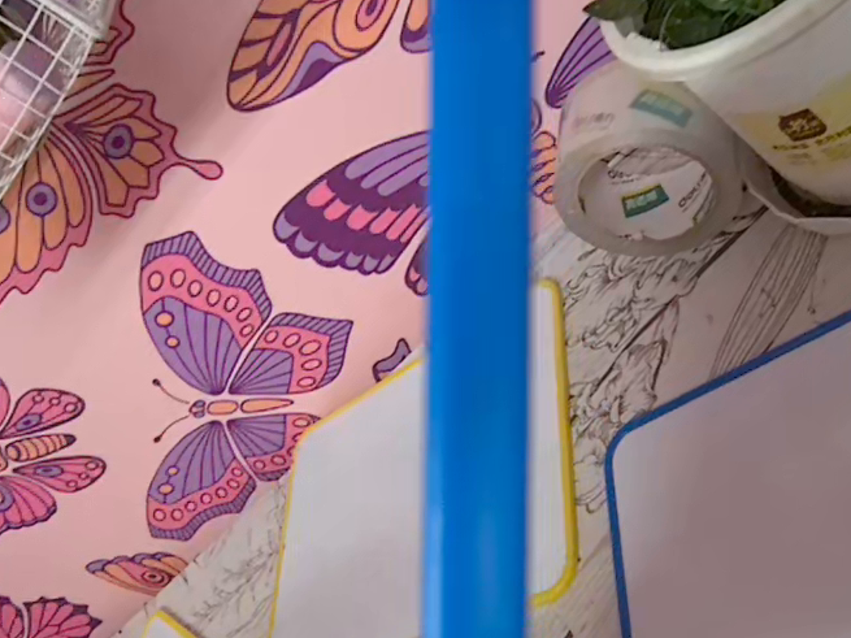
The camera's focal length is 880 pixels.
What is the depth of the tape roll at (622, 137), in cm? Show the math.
Real size: about 9.4 cm
Opposite edges: (559, 155), (738, 166)
Apparent size = sqrt((738 - 559)^2 + (166 - 155)^2) = 179 px
Distance from the camera = focal length * real size / apparent size = 880 * 9.4 / 179 = 46.2 cm
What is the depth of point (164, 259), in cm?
63.5
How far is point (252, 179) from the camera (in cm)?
60.1
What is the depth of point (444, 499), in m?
0.05
